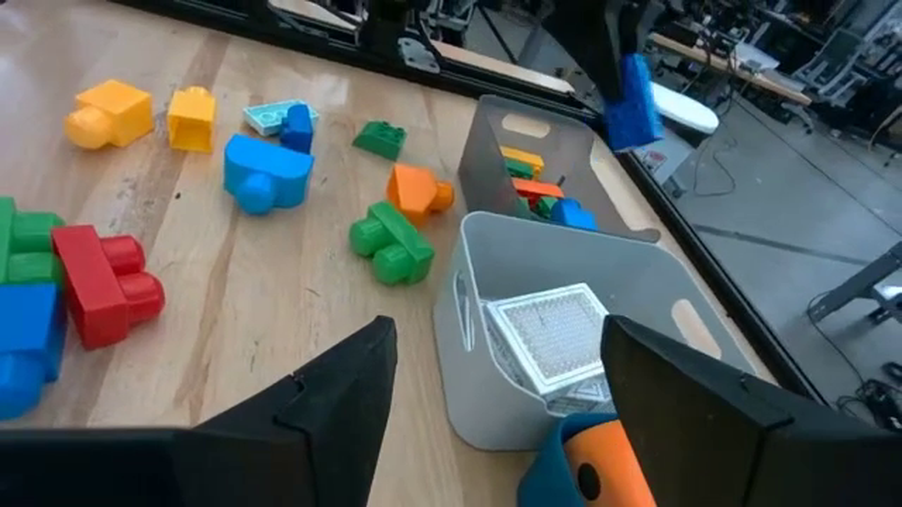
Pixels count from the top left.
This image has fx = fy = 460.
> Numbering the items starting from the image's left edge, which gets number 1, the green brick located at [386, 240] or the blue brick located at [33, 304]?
the blue brick
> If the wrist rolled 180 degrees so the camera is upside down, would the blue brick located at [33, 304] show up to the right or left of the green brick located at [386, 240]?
right
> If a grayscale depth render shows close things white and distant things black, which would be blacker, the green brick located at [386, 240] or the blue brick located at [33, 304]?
the green brick
